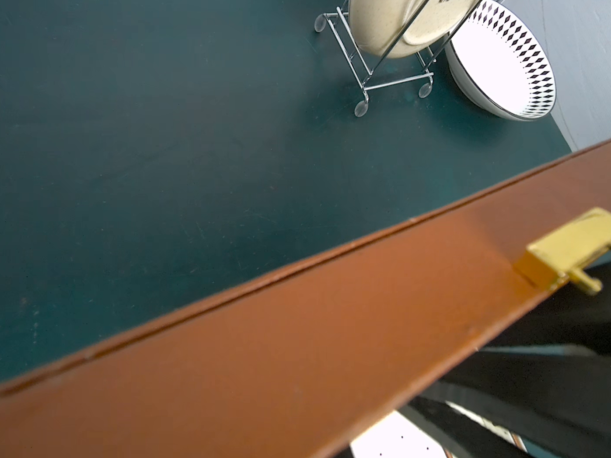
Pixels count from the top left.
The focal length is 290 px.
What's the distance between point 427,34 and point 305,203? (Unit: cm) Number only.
21.2
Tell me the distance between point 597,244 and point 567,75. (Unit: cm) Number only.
61.8
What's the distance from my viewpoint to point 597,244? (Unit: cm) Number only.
7.9
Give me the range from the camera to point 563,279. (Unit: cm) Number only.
7.6
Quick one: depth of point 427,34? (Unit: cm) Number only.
30.4
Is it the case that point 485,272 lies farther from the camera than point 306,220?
No
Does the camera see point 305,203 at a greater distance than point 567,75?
No
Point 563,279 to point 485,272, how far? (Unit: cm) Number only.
1.8
